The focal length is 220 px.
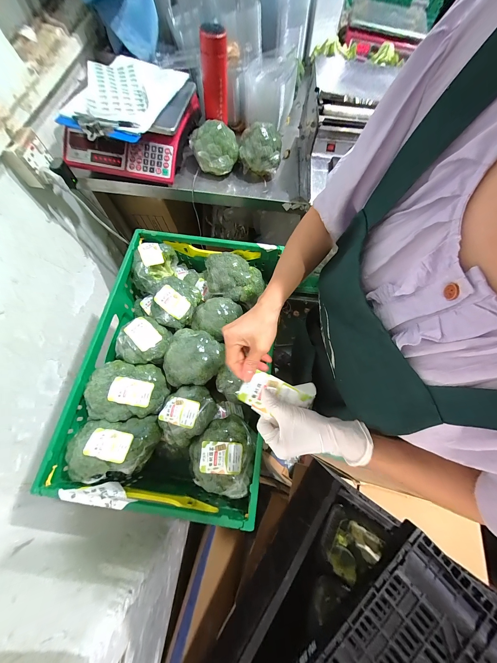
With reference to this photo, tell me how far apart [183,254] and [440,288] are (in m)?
0.597

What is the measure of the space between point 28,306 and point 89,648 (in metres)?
0.644

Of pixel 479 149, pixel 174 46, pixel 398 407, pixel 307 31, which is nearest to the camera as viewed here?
pixel 479 149

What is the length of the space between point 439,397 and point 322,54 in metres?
1.127

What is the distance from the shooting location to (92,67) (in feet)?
1.843

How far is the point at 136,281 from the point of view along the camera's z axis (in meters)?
0.555

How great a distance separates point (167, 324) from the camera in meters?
0.516

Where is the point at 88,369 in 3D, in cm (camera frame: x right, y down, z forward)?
(-33.6, 8.0, 46.9)

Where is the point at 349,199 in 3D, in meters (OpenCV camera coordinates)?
(0.118, -0.154, 0.261)

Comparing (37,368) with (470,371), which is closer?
(470,371)

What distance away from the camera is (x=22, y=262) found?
54.3 cm

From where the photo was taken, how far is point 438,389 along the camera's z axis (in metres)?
0.187

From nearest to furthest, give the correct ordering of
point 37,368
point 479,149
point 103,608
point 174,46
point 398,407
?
point 479,149 → point 398,407 → point 103,608 → point 37,368 → point 174,46

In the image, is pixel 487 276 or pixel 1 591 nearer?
pixel 487 276

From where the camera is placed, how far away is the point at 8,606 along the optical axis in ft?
1.058

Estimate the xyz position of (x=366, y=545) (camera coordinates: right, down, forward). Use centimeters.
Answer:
(26.5, 48.1, 50.4)

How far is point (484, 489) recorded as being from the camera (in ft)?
0.723

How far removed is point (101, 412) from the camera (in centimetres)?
44.2

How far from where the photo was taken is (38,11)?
1.784 ft

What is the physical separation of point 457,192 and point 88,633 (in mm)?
629

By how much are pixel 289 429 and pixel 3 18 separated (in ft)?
3.408

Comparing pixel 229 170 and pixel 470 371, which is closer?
pixel 470 371

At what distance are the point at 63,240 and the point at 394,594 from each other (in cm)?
106.8
